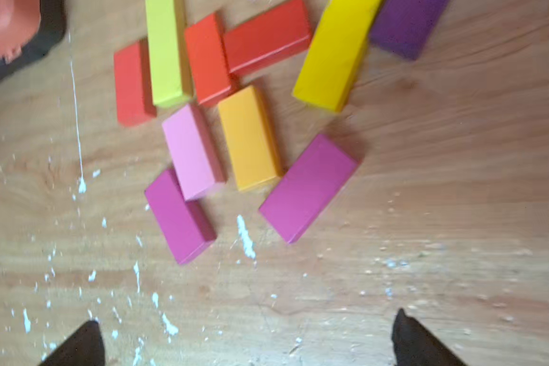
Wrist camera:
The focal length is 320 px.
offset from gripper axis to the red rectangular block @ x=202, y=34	3.8 cm to the left; 5.5 cm up
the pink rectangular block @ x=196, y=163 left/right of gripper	left
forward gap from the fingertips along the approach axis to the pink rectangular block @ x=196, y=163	14.3 cm
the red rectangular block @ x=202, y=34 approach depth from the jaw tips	19.5 cm
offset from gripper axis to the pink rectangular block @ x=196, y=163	4.0 cm to the left; 2.1 cm down
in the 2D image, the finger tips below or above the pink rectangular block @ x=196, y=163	below
